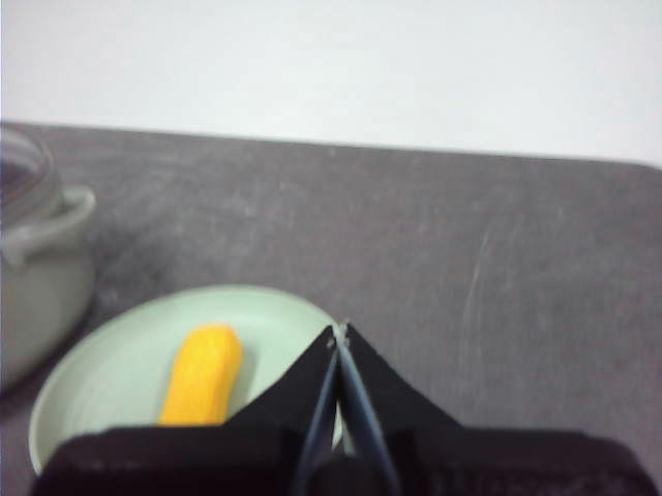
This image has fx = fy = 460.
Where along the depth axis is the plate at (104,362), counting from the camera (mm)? Estimated at 335 mm.
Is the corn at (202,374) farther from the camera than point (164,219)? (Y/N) N
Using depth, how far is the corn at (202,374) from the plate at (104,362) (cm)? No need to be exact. I get 9 cm.
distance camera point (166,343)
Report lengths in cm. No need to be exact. 36 cm.
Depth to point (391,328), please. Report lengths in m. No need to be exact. About 0.39 m.
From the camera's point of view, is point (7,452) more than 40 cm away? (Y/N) N
